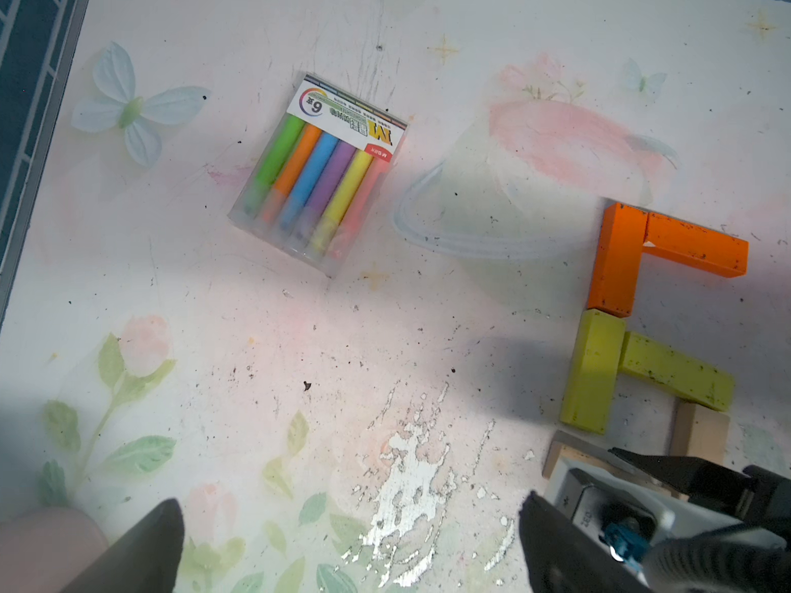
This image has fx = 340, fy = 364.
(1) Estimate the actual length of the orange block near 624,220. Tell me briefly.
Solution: Approximately 9.2 centimetres.
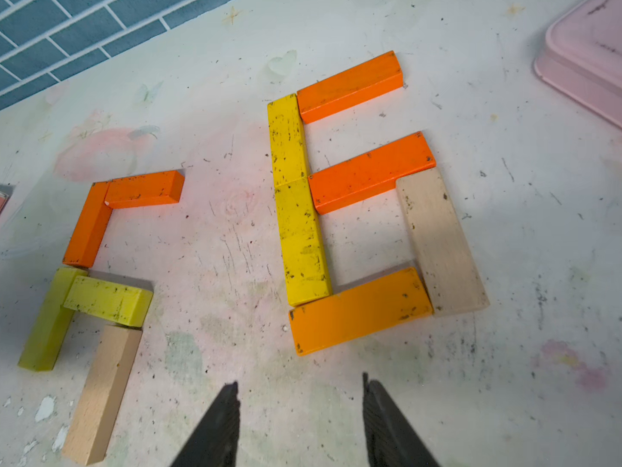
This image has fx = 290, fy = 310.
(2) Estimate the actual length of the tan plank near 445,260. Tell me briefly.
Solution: Approximately 8.8 centimetres.
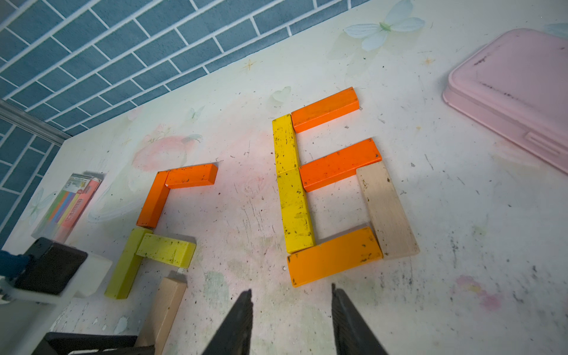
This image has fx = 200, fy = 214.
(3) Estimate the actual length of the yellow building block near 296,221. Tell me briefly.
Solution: Approximately 8.9 centimetres.
